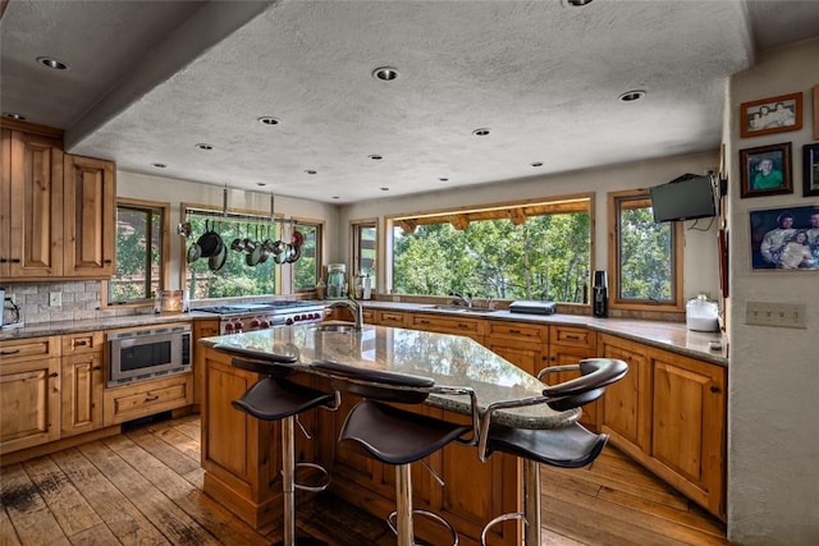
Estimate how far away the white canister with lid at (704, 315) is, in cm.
282.8
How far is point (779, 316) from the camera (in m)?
1.84
